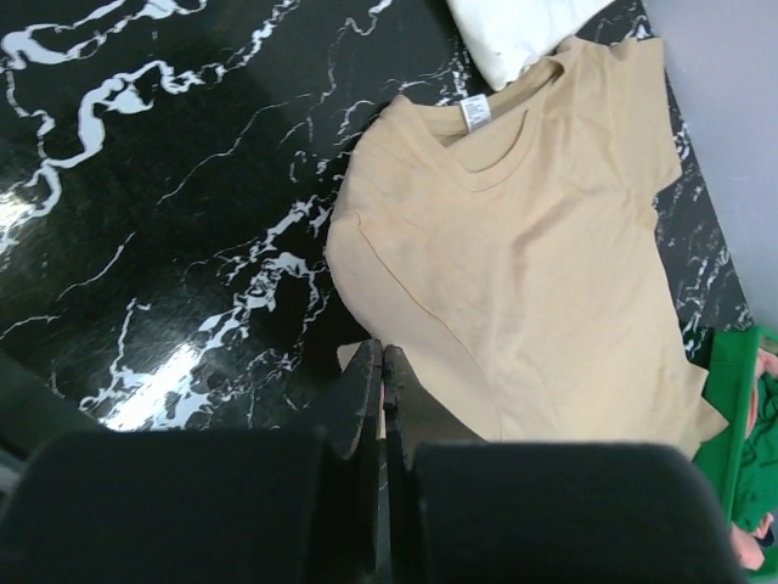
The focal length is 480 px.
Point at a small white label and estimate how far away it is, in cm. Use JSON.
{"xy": [477, 110], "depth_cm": 40.7}
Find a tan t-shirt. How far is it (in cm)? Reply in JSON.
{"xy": [492, 250], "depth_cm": 41.9}
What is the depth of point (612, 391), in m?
0.56
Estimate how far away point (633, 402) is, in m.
0.59
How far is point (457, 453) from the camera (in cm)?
3.4
